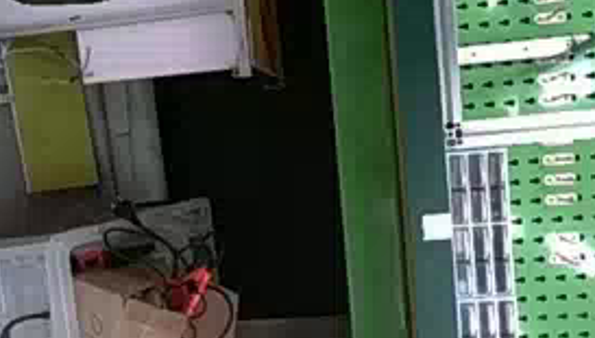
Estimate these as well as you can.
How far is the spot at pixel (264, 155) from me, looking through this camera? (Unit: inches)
51.5 in

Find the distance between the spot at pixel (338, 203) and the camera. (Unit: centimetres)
127.9 cm

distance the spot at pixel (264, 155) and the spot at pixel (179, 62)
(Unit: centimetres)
44.0 cm

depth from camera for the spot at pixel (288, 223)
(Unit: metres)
1.303 m

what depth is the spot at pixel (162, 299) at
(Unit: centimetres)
75.1 cm

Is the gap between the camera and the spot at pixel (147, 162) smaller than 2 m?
yep

